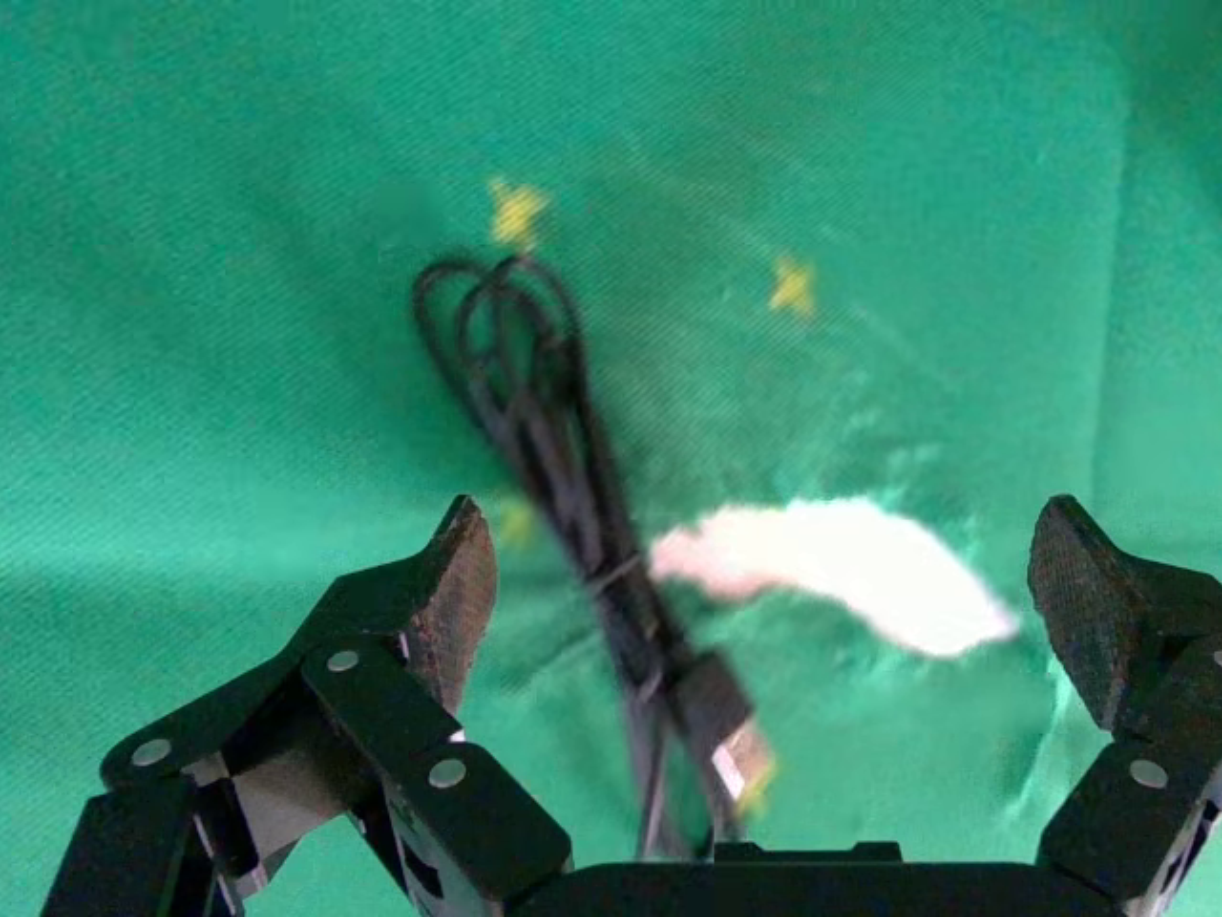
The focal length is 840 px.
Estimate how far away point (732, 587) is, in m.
0.206
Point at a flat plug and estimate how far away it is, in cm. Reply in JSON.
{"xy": [587, 518], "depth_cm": 19.5}
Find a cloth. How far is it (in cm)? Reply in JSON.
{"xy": [833, 570], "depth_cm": 21.3}
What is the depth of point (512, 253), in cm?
18.6
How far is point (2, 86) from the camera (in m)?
0.159
